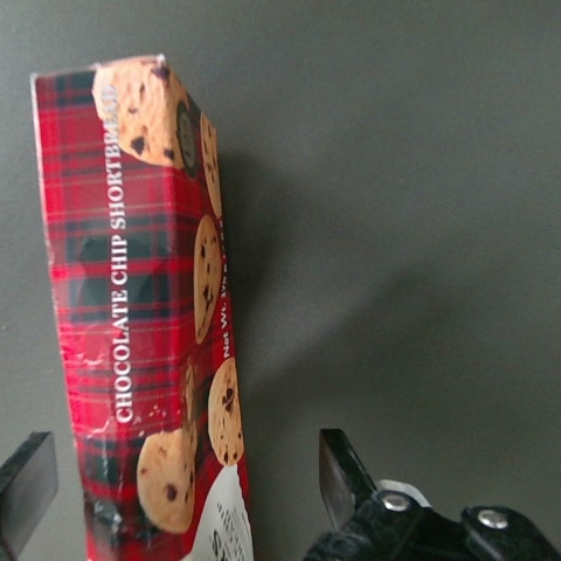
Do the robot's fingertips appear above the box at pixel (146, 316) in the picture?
no
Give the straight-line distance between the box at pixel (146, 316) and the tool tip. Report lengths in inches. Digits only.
2.3
